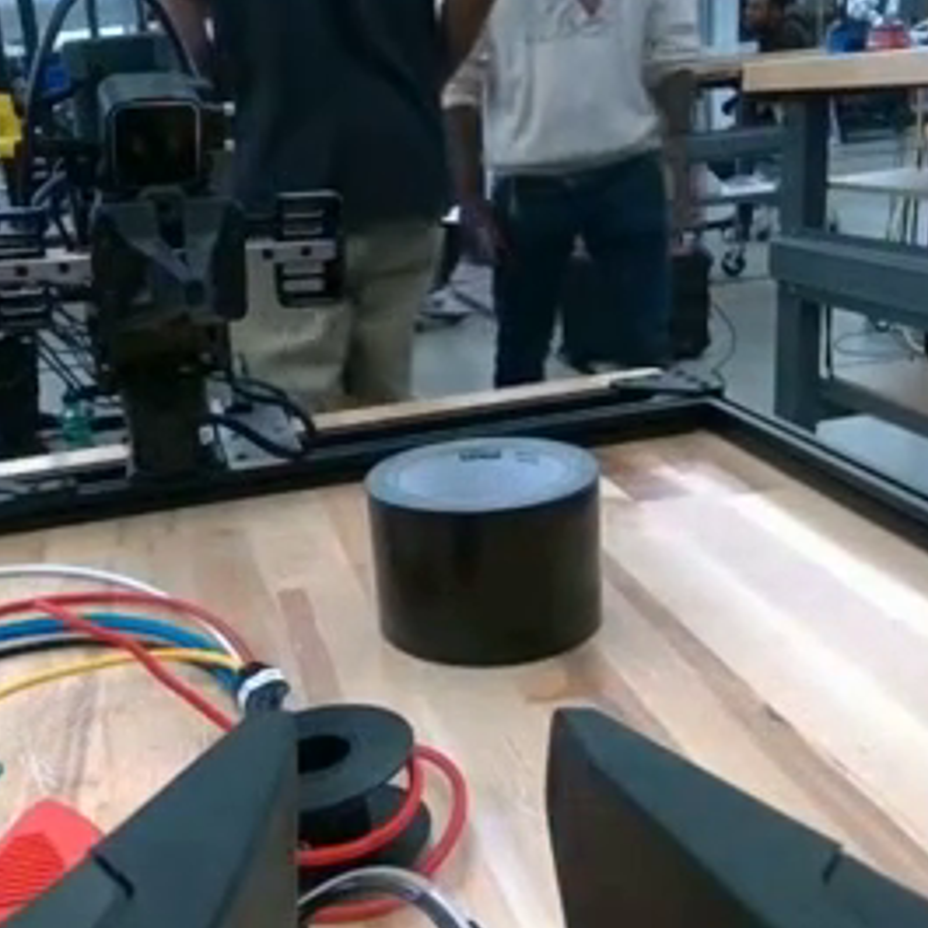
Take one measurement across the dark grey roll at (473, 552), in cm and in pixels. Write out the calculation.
True span ≈ 9.8 cm
Endpoints: (376, 557), (600, 546)
Apparent span = √((600 − 376)² + (557 − 546)²) = 224 px
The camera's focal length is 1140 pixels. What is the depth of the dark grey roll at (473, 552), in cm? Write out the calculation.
Depth = focal length × true span / apparent span = 1140 × 9.8 / 224 = 49.9 cm
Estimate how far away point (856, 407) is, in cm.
202.7
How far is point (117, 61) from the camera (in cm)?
58.5
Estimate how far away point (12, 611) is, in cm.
61.4
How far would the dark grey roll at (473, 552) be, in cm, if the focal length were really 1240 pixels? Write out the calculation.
Depth = focal length × true span / apparent span = 1240 × 9.8 / 224 = 54.2 cm
